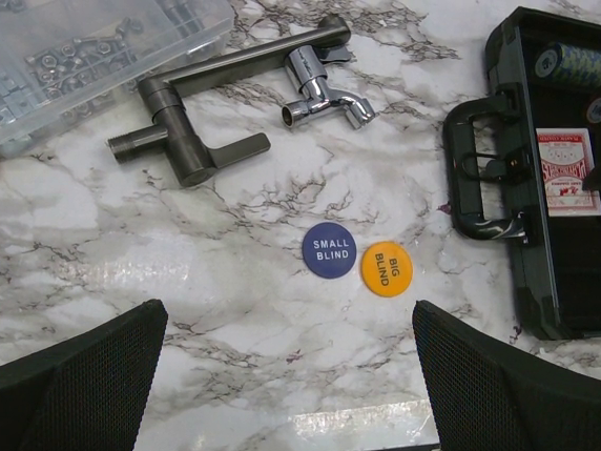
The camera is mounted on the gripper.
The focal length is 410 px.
- dist the blue disc near (329, 250) to the grey metal clamp near (181, 141): 144 mm
- the blue disc aperture needed: 48 mm
- the case handle camera depth: 407 mm
- the grey metal clamp observed depth: 304 mm
